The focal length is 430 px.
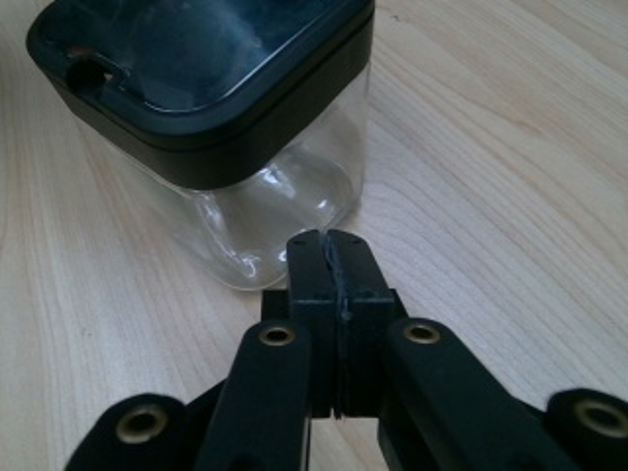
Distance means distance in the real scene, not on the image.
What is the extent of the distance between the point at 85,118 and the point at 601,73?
223 mm

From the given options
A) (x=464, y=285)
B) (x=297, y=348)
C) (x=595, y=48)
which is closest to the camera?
(x=297, y=348)

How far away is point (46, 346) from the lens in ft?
0.502

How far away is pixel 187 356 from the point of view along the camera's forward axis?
0.148 meters

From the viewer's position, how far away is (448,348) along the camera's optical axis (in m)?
0.068

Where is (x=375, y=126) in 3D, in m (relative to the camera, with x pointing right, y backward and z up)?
(0.028, -0.199, 0.050)

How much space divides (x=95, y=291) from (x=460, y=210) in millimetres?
148

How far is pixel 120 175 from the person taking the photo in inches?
7.60

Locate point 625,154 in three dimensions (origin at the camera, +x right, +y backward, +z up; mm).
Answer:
(127, -182, 33)

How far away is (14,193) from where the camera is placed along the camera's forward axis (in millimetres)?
192

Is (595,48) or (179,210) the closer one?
(179,210)

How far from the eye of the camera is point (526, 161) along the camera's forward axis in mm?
183

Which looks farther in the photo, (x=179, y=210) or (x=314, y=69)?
(x=179, y=210)

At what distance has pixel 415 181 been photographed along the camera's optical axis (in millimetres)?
181

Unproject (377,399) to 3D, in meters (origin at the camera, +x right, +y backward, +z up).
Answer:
(0.012, -0.079, -0.030)

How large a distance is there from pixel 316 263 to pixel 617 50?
212mm

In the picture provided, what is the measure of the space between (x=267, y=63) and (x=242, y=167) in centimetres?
2.3

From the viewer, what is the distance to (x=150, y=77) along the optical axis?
9.0cm

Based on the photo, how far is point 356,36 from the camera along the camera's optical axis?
0.336 feet

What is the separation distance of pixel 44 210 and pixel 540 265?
20.7 centimetres

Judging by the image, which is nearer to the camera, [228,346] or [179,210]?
[228,346]

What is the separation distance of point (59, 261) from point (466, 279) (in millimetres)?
162

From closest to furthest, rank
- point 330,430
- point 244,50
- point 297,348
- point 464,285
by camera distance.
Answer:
point 297,348 → point 244,50 → point 330,430 → point 464,285
